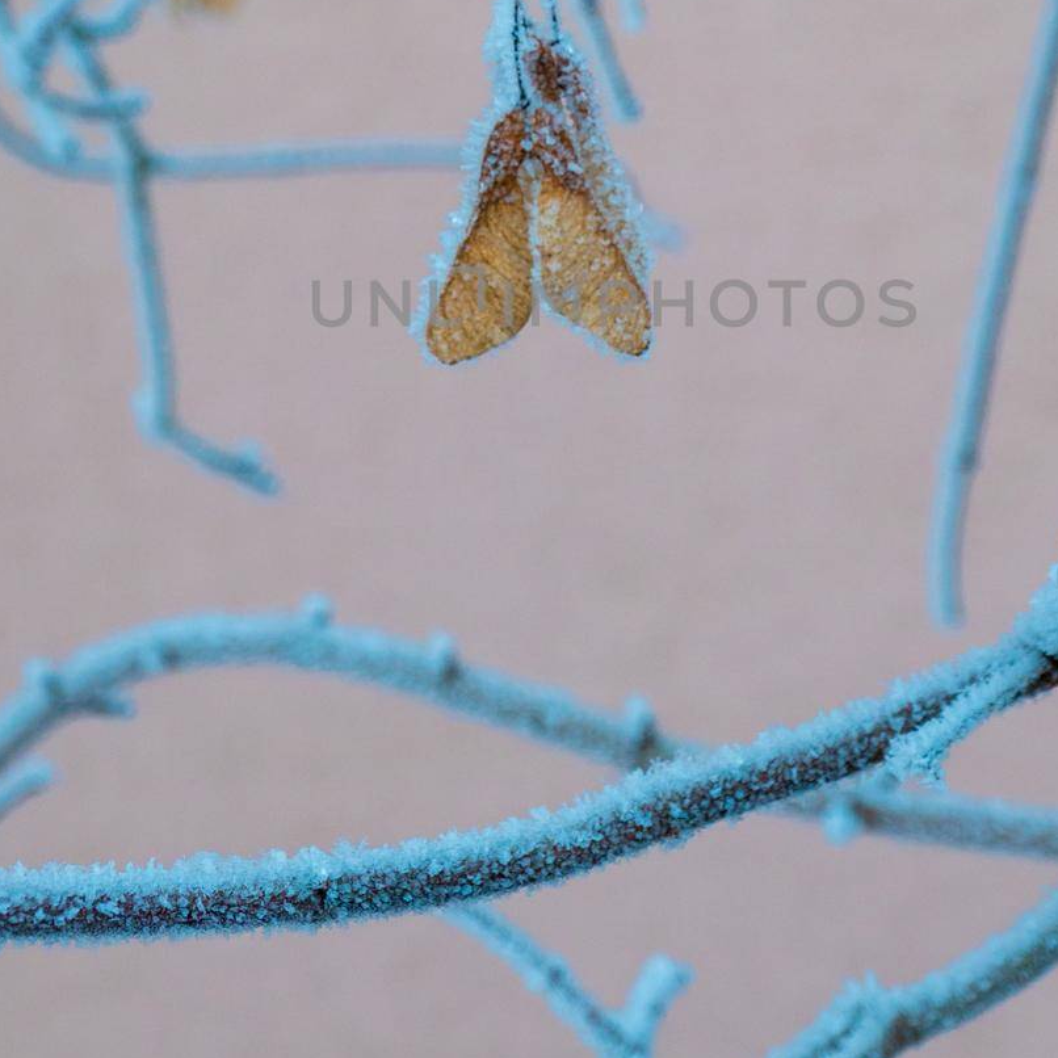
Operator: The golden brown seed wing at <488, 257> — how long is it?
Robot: About 26 millimeters, I think.
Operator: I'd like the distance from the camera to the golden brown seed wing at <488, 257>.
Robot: Approximately 270 millimeters.
